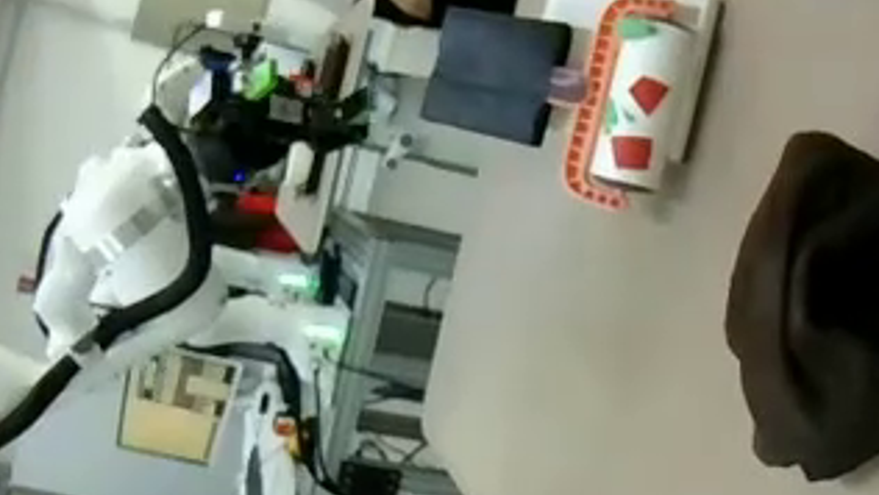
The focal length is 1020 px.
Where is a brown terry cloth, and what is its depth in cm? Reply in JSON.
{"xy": [830, 374], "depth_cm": 38.4}
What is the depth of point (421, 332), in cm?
267.3
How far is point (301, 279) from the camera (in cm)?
268.2
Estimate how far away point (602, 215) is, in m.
0.744
